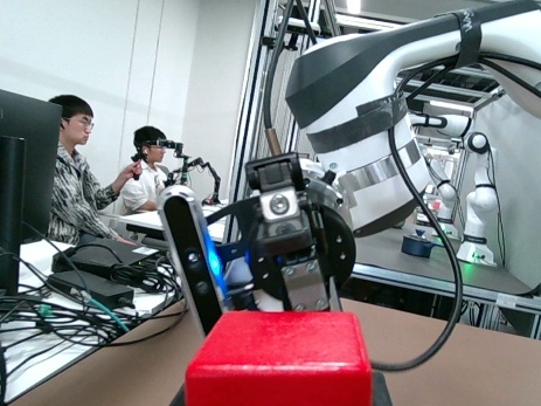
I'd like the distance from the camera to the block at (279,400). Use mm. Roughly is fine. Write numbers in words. one hundred sixteen millimetres
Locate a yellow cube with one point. yellow cube not found
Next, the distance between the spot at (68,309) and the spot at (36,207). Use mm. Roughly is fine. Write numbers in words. three hundred thirty-one millimetres
